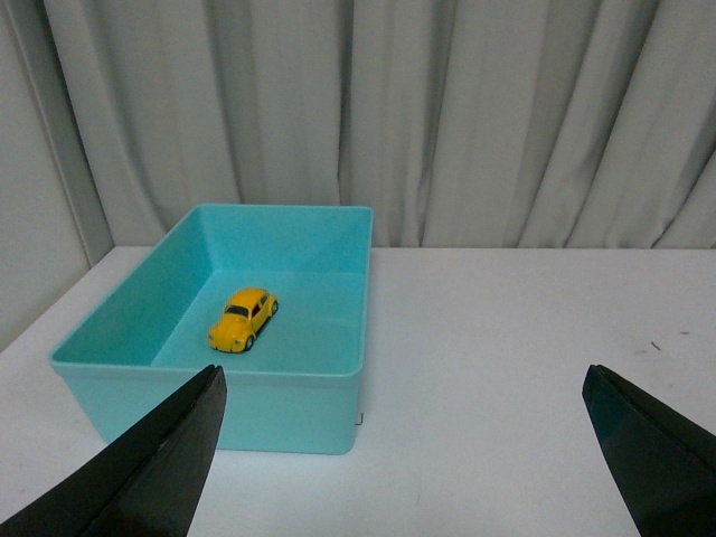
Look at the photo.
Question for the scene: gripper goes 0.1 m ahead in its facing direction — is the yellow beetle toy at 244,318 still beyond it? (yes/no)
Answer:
yes
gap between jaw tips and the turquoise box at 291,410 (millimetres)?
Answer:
Around 258 mm to the turquoise box at 291,410.
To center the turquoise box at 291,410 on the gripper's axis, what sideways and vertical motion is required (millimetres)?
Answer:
To center the turquoise box at 291,410 on the tool axis, the gripper moves 59 mm to the left and 189 mm down.
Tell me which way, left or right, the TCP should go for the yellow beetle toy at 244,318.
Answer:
Left for the yellow beetle toy at 244,318.
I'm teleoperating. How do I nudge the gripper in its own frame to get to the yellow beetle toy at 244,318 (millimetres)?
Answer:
The gripper should go 129 mm to the left, 209 mm down and 312 mm forward.
